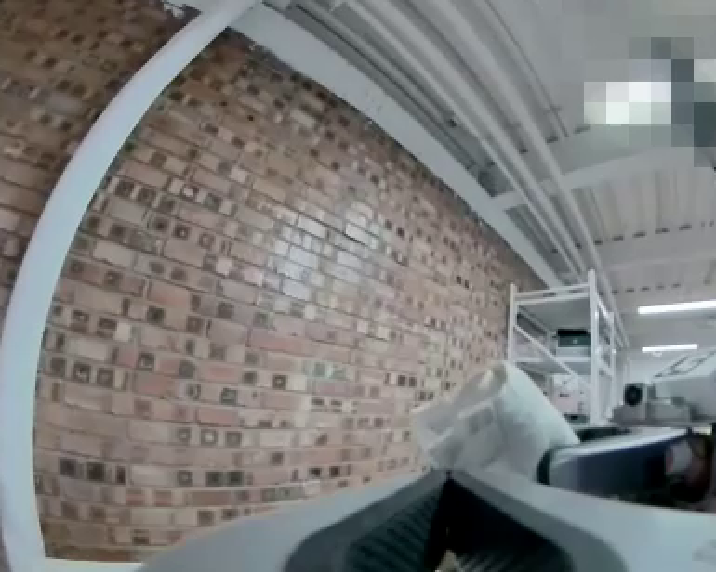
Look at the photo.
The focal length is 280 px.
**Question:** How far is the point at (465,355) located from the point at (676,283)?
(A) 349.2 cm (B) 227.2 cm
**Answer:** (A) 349.2 cm

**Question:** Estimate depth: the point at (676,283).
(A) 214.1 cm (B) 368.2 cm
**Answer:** (A) 214.1 cm

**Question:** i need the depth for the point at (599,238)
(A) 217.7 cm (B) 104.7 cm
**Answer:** (A) 217.7 cm

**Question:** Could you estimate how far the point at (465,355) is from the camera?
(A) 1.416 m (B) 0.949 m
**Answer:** (A) 1.416 m

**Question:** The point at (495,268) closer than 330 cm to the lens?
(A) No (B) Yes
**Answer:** (B) Yes

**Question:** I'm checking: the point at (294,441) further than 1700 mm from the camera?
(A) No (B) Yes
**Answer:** (A) No

